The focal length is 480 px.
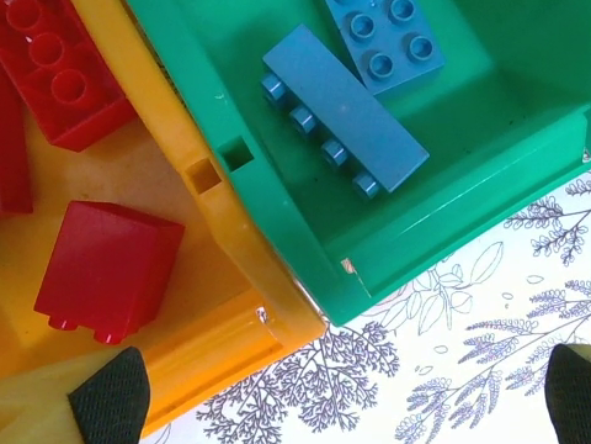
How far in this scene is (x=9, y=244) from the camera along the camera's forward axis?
7.90 inches

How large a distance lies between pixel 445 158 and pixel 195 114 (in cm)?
10.5

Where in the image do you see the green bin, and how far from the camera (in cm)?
[517, 57], 16.6 cm

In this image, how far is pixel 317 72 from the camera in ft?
0.530

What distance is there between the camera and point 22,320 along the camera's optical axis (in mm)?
200

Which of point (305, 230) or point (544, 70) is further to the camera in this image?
point (544, 70)

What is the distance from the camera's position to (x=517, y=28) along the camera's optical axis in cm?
15.7

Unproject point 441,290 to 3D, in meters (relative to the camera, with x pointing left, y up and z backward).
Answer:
(-0.059, -0.028, -0.192)

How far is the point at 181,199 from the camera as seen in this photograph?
0.644 feet

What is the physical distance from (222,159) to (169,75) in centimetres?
2.6

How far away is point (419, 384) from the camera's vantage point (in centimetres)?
19.2

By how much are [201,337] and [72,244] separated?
6.2cm

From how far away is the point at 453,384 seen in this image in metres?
0.191

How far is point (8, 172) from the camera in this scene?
0.609ft

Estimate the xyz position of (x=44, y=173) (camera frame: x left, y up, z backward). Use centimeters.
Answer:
(10.0, 2.0, -19.9)

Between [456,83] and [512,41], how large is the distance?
0.029 meters

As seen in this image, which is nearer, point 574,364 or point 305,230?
point 574,364

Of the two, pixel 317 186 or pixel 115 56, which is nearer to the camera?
pixel 115 56
